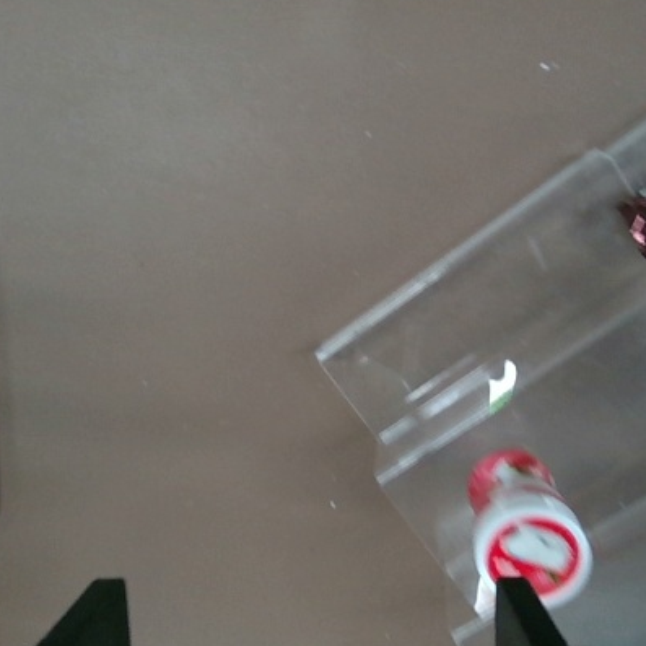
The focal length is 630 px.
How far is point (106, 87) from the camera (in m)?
0.439
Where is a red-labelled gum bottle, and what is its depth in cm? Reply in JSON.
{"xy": [529, 531], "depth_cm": 30.1}
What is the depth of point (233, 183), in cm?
44.6
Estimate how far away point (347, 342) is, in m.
0.463
